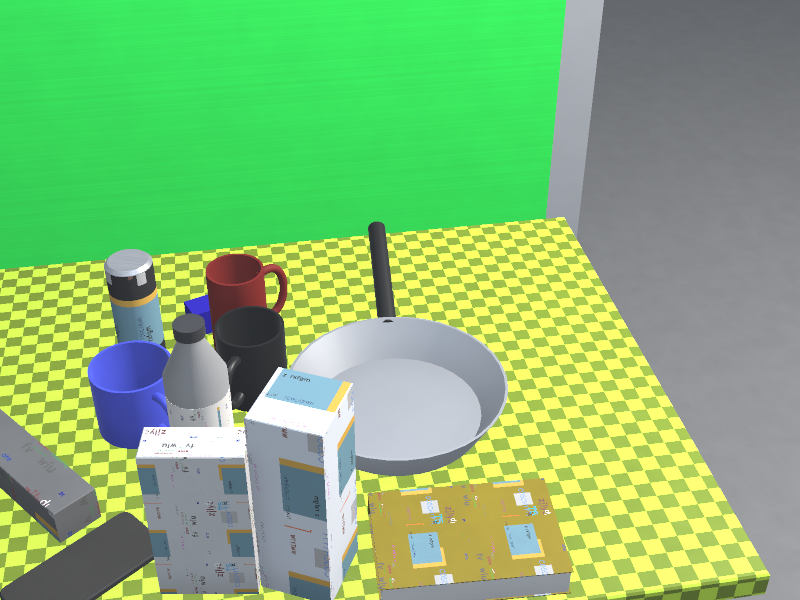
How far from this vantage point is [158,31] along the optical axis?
1410 millimetres

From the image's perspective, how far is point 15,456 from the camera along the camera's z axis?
1.101 meters

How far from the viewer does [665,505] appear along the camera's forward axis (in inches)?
43.49

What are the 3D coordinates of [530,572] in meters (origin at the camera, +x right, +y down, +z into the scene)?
(0.118, 0.247, 0.997)

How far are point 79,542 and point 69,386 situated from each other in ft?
0.820

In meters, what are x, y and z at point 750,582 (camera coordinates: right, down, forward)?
(0.330, 0.266, 1.035)

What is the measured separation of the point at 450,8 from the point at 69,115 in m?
0.524

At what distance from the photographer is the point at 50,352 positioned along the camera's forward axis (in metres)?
1.302

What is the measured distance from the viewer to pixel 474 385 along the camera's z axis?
4.073 ft

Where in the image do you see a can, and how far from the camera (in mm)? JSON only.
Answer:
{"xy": [134, 297], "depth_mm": 1220}

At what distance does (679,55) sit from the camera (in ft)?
12.450

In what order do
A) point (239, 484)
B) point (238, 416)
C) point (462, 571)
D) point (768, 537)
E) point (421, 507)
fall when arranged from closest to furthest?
point (239, 484), point (462, 571), point (421, 507), point (238, 416), point (768, 537)

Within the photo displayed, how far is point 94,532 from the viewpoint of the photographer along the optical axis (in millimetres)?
1062

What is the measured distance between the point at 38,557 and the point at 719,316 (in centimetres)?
187.9

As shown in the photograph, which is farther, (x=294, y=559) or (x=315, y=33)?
(x=315, y=33)

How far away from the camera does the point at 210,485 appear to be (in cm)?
93.0

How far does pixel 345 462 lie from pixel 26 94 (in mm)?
760

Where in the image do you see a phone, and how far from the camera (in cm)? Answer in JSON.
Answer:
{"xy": [88, 564], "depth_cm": 103.0}

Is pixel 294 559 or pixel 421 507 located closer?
pixel 294 559
